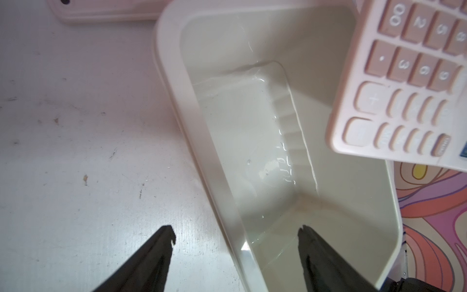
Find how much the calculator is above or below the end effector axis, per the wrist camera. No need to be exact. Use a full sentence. In the gripper's frame, the calculator sits relative to its pointing line, up or down, at 52 millimetres up.
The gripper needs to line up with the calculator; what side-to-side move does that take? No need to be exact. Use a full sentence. The left-right offset of the calculator with respect to the end effector is 111 millimetres right.
